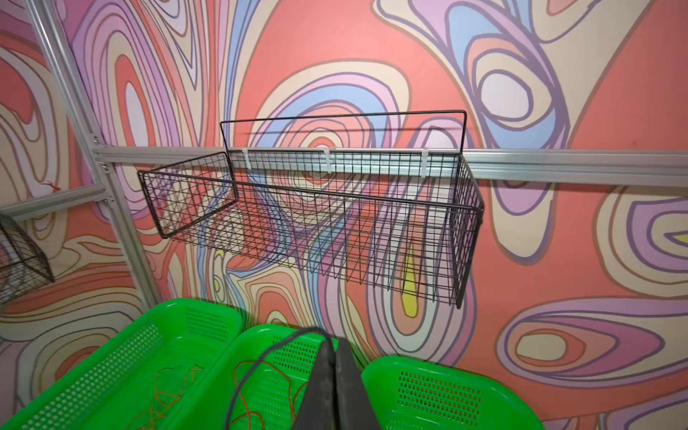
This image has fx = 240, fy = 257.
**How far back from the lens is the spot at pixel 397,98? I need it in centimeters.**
33.9

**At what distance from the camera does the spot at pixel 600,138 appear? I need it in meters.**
0.270

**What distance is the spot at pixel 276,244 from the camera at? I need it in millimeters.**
517

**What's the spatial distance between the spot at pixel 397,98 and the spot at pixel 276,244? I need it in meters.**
0.350

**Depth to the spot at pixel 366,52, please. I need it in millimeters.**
335

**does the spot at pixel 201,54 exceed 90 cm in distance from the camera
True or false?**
False.

